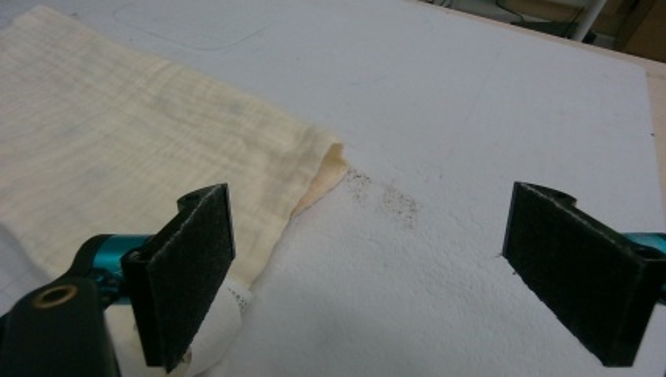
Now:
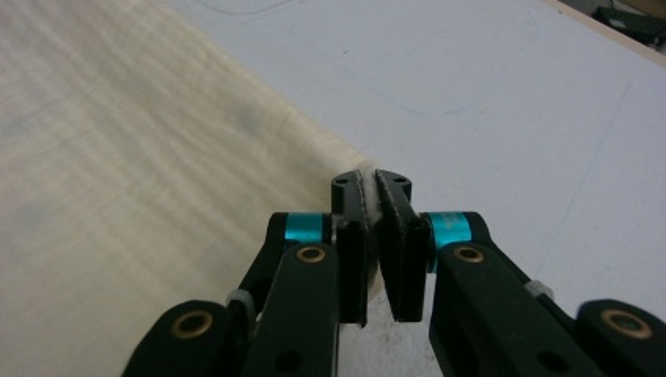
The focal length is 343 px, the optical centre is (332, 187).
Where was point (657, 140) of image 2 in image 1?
[523, 76]
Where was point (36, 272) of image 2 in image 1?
[106, 199]
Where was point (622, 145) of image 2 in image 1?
[498, 81]
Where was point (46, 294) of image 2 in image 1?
[115, 209]
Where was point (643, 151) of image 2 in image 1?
[513, 83]
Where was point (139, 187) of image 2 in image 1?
[162, 150]
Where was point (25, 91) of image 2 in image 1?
[75, 113]
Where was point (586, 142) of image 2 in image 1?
[472, 83]
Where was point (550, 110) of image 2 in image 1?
[444, 70]
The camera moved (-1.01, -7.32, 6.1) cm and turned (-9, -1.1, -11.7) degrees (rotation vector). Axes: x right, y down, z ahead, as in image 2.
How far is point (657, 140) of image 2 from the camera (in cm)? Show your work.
Match in image 1: (523, 76)
Lens distortion: small
Without the rotation = (523, 76) rotated by (9, 1.1, 11.7) degrees = (569, 57)
Disparity in x = 569 - 657 = -88 px
Pixels from centre = 569 - 332 = 237 px
Depth = (focal length * move right - pixels from centre * move ahead) / disparity = (343 * (-1.01) - 237 * 6.1) / (-88) = (-346.43 - 1445.7) / (-88) = -1792.13 / (-88) = 20.4 cm
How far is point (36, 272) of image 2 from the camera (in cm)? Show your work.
Match in image 1: (106, 199)
Lens distortion: small
Without the rotation = (106, 199) rotated by (9, 1.1, 11.7) degrees = (119, 100)
Disparity in y = 100 - 272 = -172 px
Pixels from centre = 100 - 187 = -87 px
Depth = (focal length * move down - pixels from centre * move ahead) / disparity = (343 * (-7.32) - (-87) * 6.1) / (-172) = (-2510.76 - (-530.7)) / (-172) = -1980.06 / (-172) = 11.5 cm
